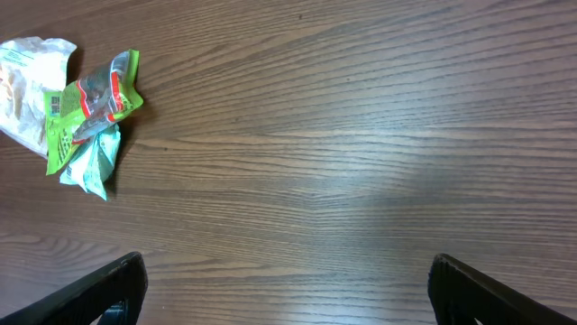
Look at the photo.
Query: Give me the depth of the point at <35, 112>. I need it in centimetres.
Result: 45.7 centimetres
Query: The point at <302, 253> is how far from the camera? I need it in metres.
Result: 0.349 metres
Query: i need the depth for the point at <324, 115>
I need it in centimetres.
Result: 33.9 centimetres
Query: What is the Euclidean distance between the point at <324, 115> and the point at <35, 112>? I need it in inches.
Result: 17.9 inches
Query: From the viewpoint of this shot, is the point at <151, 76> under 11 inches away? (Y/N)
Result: N
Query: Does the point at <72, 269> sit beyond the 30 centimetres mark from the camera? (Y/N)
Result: Y
